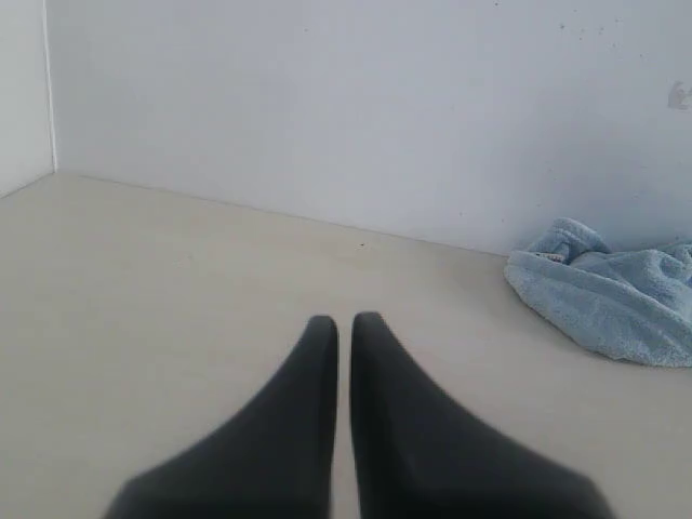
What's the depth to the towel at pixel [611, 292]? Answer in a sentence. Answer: From the lens, the towel at pixel [611, 292] is about 52.0 cm away.
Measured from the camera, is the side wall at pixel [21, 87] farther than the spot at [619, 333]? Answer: Yes.
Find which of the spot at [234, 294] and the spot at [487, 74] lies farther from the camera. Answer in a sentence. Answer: Comparing the spot at [234, 294] with the spot at [487, 74], the object at greater depth is the spot at [487, 74].
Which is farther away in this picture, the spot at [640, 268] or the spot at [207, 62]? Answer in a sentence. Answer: Ranking the spot at [640, 268] and the spot at [207, 62] by depth, the farther comes out as the spot at [207, 62].
